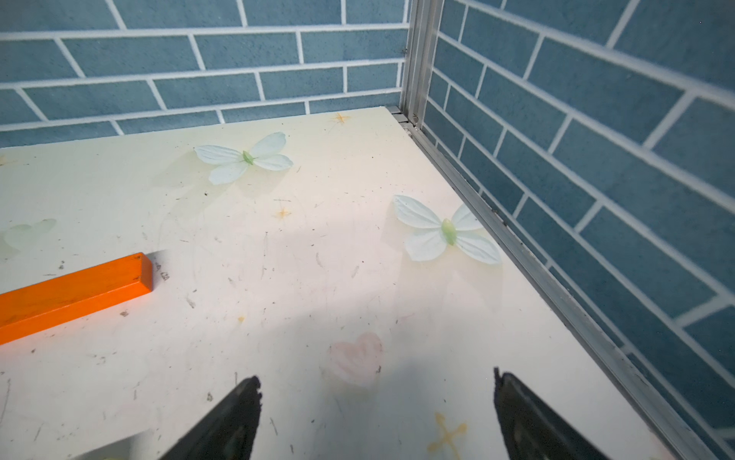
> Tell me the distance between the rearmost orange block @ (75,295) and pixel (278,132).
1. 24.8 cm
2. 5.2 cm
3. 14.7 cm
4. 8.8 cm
1.
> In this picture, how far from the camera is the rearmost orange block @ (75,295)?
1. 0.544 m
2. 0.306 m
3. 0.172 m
3.
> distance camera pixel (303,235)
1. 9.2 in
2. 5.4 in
1.
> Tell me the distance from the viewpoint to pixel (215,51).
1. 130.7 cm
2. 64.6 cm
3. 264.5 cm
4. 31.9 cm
4.
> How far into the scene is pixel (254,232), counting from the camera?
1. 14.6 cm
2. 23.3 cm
2.
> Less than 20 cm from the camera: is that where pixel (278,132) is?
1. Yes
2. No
2.
